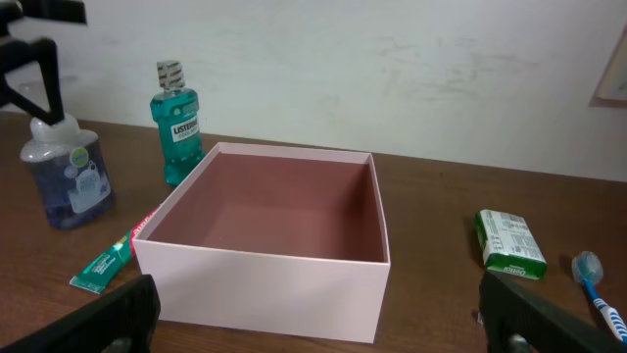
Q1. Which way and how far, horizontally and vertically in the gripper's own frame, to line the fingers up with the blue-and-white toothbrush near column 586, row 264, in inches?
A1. right 11.5 inches / down 6.1 inches

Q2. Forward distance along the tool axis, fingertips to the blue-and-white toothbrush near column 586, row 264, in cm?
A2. roughly 19.7 centimeters

